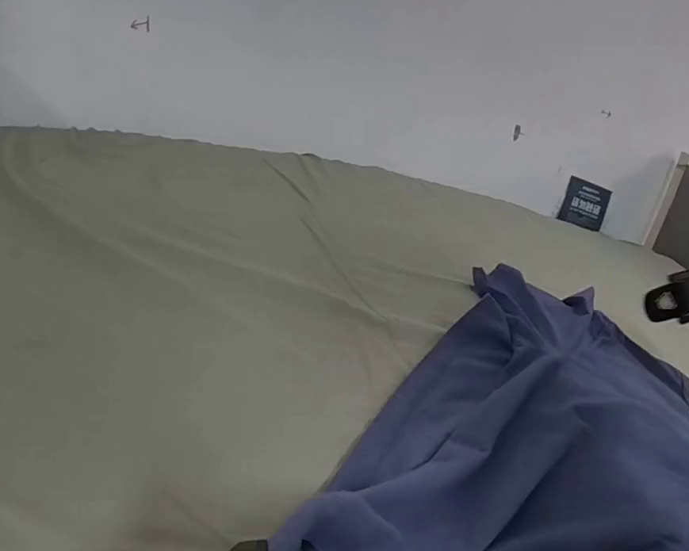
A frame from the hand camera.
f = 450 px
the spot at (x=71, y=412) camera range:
23.1 cm
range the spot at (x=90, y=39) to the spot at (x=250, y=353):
100.9 cm
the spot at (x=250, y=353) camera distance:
32.9 cm
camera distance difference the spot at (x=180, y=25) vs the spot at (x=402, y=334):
51.9 cm
